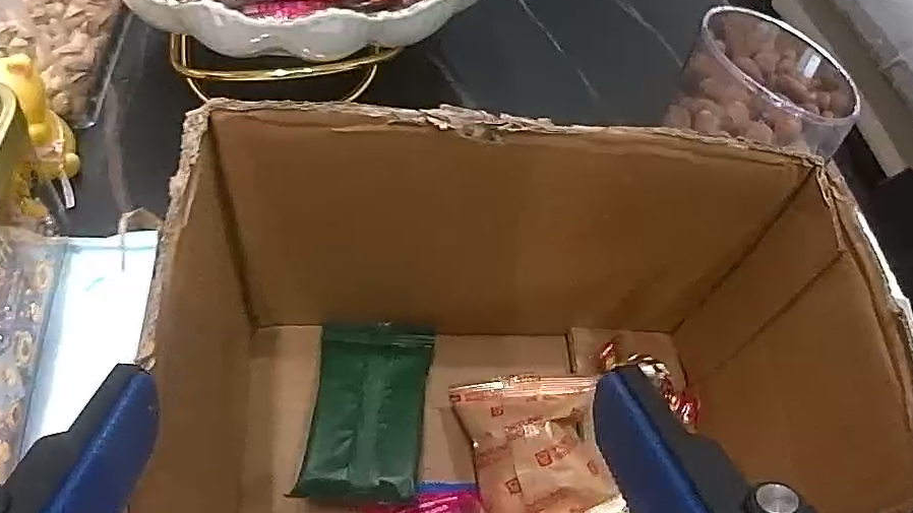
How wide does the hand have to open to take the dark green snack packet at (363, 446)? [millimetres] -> Best guess: 47 mm.
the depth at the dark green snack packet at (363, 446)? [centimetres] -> Approximately 24.6 cm.
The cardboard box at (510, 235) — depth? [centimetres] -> Its depth is about 23.5 cm.
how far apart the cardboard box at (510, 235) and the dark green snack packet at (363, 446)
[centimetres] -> About 10.6 cm, straight-line.
